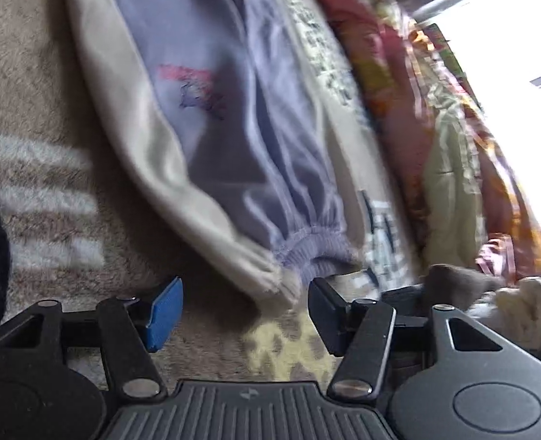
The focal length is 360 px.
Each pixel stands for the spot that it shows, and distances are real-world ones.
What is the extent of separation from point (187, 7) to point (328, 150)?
0.747ft

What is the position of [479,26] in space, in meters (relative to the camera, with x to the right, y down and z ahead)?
(1.162, -1.014, 1.491)

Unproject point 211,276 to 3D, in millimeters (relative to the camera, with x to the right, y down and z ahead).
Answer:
(-33, 31, 197)

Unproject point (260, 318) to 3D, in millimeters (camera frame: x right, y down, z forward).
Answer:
(-6, 62, 221)

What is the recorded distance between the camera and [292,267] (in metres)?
0.252

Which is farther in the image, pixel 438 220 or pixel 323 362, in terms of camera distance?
pixel 438 220

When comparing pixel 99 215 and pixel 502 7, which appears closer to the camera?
pixel 99 215

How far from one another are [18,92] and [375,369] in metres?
0.173

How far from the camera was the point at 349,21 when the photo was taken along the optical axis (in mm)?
884

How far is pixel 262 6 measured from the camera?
16.96 inches

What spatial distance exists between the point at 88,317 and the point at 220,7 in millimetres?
316

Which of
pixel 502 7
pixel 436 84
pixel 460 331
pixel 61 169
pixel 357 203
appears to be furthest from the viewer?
pixel 502 7

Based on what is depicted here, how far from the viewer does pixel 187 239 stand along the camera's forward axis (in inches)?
7.25

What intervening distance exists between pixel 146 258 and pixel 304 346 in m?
0.143

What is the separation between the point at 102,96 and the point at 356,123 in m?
0.546

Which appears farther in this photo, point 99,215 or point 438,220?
point 438,220

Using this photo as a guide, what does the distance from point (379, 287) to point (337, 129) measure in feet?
0.775

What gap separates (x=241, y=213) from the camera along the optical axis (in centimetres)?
21.7

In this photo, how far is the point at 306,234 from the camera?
0.281m

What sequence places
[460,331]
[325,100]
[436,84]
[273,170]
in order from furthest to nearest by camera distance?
[436,84]
[325,100]
[273,170]
[460,331]

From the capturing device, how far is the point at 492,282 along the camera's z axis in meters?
0.480

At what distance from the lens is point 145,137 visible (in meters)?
0.181

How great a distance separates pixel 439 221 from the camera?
0.699 meters
